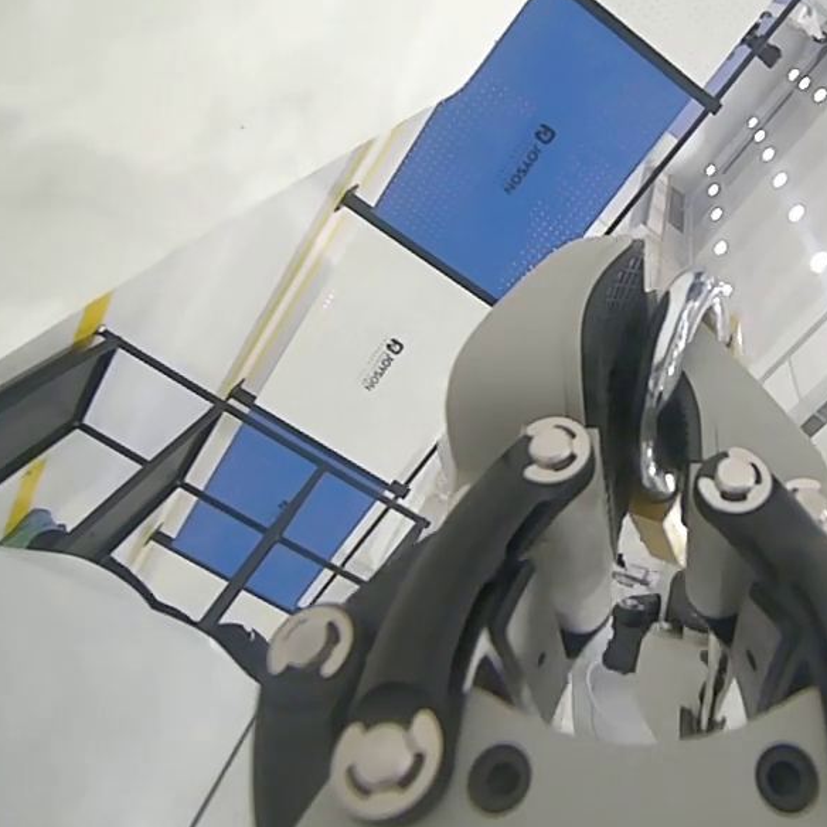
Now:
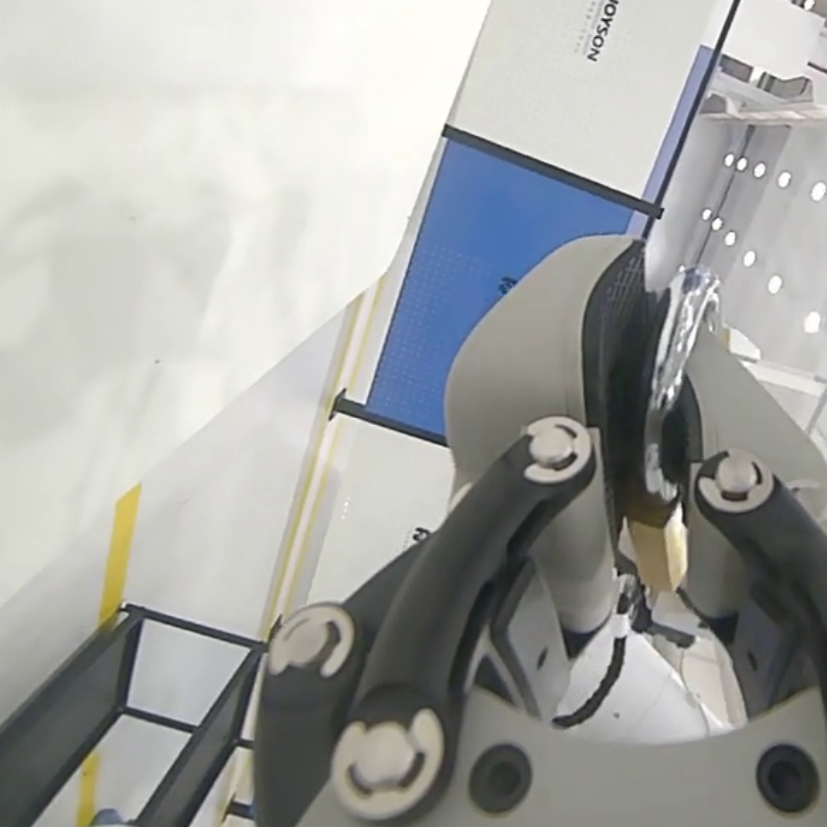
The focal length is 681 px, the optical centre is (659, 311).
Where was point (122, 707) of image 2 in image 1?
[78, 422]
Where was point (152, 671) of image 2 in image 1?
[114, 397]
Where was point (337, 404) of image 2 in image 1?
[346, 198]
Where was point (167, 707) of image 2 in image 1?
[121, 432]
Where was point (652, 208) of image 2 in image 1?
[710, 101]
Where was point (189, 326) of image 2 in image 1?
[281, 99]
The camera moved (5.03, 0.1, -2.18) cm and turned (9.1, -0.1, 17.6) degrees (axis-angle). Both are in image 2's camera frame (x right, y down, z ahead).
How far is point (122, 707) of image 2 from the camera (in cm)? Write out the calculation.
Same point in image 1: (78, 422)
Lens distortion: too large to triangulate
Estimated depth ~ 202.6 cm
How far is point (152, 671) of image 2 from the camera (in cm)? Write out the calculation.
Same point in image 1: (114, 397)
Lens distortion: too large to triangulate
Estimated depth ~ 231.7 cm
